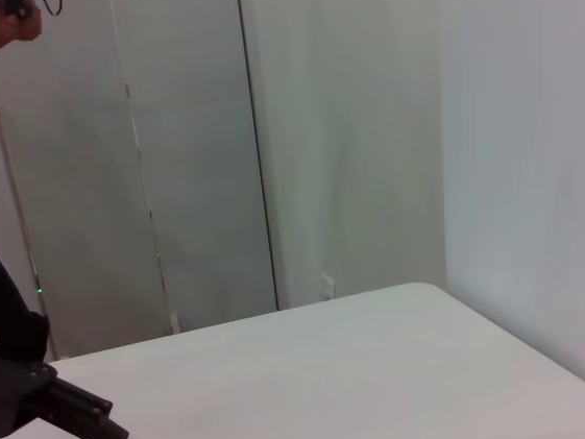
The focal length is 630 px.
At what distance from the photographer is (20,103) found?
166.3 centimetres

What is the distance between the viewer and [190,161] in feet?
5.800

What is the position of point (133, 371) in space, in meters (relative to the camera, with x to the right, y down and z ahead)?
(-0.163, 0.157, 0.662)

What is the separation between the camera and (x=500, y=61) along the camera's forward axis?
60.2 centimetres

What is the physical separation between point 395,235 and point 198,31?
88.1 cm

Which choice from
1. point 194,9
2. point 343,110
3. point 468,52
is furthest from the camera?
point 194,9

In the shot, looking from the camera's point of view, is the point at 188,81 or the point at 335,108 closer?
the point at 335,108

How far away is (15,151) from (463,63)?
1.376 metres

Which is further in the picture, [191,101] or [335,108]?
[191,101]

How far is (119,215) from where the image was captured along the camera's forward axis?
1.786 m

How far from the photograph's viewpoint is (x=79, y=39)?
64.38 inches

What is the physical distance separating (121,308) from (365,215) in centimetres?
94.9

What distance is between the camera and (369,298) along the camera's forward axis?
788mm

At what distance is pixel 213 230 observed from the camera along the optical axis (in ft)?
5.989

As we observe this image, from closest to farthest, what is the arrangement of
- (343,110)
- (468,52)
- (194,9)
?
1. (468,52)
2. (343,110)
3. (194,9)

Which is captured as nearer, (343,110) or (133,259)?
(343,110)

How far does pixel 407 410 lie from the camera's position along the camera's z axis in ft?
1.809

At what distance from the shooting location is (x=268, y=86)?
61.56 inches

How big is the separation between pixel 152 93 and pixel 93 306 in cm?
63.4

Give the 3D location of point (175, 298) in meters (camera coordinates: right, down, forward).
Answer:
(-0.343, 0.233, 1.874)

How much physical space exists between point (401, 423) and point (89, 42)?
4.636 ft

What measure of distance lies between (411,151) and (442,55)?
326 mm

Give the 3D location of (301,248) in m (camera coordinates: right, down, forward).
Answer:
(0.024, 0.074, 1.586)
